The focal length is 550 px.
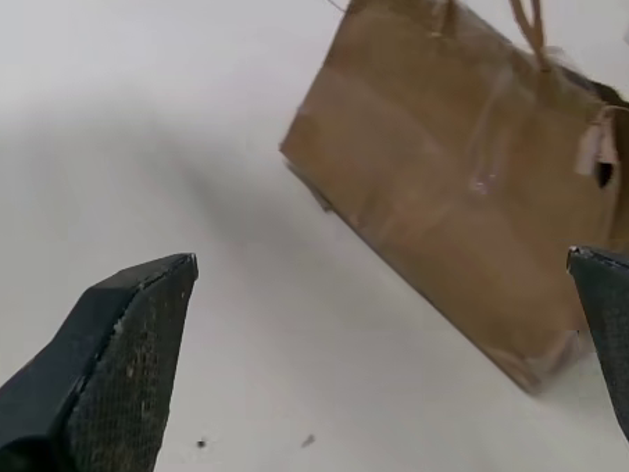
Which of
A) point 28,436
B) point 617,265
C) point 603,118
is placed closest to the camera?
point 28,436

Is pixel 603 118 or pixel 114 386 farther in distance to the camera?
pixel 603 118

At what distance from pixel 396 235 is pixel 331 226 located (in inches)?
1.90

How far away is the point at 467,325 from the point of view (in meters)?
0.26

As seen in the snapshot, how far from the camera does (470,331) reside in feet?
0.83

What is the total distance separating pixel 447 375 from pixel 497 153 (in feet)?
0.34

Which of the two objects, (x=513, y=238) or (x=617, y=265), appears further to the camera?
(x=513, y=238)

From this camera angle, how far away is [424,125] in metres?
0.27

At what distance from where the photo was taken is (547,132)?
213 mm

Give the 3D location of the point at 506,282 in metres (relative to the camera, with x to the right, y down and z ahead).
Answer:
(0.083, 0.020, 0.238)

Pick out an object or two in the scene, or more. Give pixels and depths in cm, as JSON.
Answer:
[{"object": "bag", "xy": [488, 179], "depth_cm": 23.8}]

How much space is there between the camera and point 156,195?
1.070 ft

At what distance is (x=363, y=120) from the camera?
292 mm

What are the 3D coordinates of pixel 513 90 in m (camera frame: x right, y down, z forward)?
(0.083, -0.061, 0.225)

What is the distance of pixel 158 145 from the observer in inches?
14.22

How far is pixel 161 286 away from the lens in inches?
3.31

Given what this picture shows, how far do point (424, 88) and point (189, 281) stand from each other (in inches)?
7.87

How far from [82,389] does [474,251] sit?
212mm
